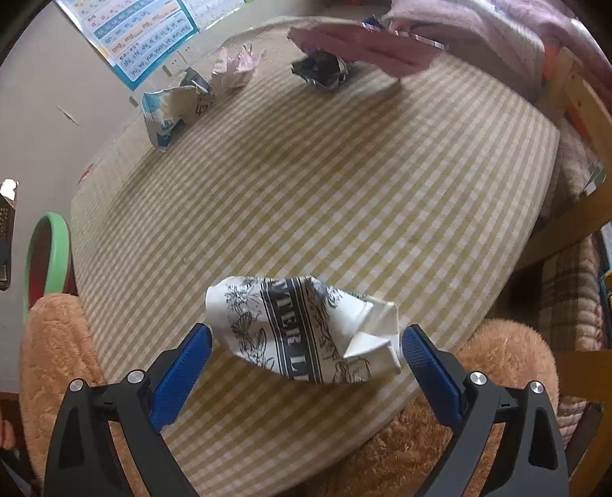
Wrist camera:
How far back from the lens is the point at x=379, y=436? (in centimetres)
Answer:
roughly 10.1 cm
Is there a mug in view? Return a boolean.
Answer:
false
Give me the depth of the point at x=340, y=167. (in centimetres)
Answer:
roughly 16.1 cm
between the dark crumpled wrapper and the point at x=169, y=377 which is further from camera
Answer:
the dark crumpled wrapper
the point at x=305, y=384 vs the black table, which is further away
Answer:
not in the image
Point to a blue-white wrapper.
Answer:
x=172, y=109
